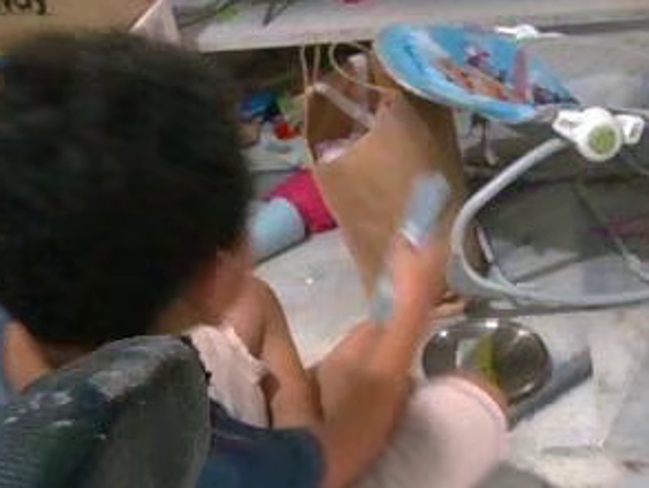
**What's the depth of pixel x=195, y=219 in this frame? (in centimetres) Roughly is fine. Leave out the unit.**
54

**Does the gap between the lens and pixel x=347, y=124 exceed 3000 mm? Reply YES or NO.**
NO

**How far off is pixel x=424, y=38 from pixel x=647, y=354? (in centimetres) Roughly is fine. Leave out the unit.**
60

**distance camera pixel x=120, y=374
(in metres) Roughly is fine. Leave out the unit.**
0.08

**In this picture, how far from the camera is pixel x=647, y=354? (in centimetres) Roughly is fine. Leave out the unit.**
122

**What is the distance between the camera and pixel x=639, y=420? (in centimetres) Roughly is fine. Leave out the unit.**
111

